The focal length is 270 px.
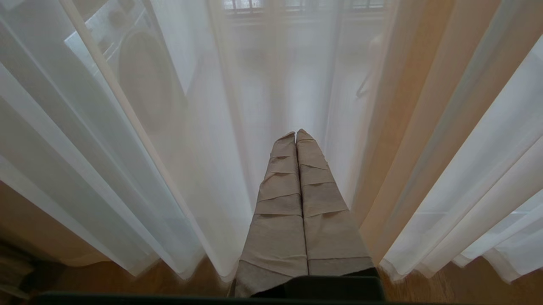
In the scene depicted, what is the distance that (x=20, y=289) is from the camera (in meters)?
1.104

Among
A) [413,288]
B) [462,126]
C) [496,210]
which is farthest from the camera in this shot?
[413,288]

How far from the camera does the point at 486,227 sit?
0.774 meters

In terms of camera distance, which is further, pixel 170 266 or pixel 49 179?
pixel 170 266

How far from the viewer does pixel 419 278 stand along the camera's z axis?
1.070 meters

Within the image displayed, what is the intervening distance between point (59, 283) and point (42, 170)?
2.402 feet

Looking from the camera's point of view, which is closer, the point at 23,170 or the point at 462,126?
the point at 462,126

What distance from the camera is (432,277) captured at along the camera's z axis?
3.484ft

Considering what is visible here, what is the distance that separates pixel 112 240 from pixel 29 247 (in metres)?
0.400

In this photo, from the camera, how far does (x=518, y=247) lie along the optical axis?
3.240ft

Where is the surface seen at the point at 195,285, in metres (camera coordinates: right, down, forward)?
(-0.328, 0.553, 1.136)

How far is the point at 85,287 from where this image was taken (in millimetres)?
1149

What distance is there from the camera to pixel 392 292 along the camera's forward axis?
41.29 inches

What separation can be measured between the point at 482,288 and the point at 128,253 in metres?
1.382

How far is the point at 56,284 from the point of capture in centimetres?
115.7

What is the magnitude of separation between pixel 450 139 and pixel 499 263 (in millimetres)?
898

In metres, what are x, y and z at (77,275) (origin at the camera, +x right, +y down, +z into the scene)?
(-0.857, 0.536, 1.181)

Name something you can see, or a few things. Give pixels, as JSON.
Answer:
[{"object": "beige-tinted pleat", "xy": [407, 126]}]
